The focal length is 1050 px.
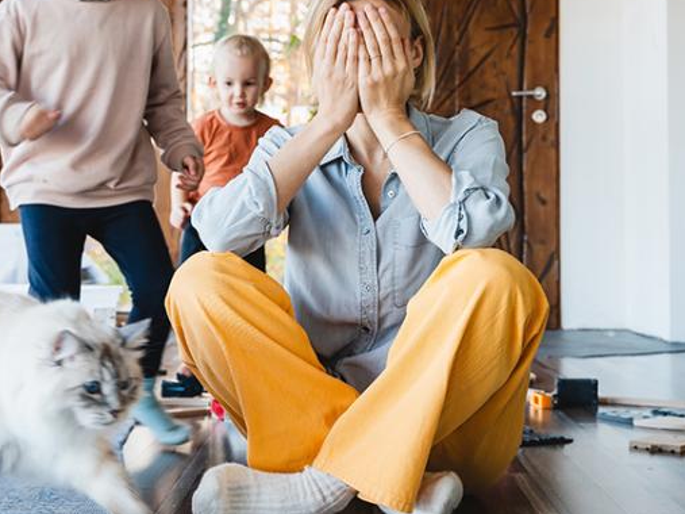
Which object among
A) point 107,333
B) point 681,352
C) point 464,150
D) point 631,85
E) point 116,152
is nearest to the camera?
point 107,333

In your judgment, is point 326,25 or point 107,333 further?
point 326,25

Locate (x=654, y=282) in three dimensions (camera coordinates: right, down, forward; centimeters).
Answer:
(130, 10, 439)

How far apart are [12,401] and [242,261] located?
1.22ft

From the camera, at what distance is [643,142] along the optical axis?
4.51 m

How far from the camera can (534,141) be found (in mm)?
4826

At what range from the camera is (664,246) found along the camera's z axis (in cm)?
424

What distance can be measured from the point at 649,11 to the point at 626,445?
2.75 meters

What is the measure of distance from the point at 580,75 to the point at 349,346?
3.48 meters

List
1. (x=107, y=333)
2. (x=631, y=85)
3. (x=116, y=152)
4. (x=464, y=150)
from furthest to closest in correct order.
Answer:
1. (x=631, y=85)
2. (x=116, y=152)
3. (x=464, y=150)
4. (x=107, y=333)

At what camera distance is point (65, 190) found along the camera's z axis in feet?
7.16

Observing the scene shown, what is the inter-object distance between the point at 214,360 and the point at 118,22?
1079mm

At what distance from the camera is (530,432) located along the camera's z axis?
2230mm

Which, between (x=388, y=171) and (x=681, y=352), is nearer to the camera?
(x=388, y=171)

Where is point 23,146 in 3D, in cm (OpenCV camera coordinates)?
(-67, -23, 221)

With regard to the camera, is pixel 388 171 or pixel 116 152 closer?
pixel 388 171

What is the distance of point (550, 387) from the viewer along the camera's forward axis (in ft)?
9.51

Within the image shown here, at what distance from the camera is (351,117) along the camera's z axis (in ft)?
5.15

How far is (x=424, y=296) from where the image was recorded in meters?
1.38

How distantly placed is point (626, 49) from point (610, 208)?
0.72 meters

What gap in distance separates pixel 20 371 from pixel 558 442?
3.89 feet

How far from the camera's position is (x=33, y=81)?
7.34 ft

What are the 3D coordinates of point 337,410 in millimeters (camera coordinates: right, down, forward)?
(-7, 212, 1456)
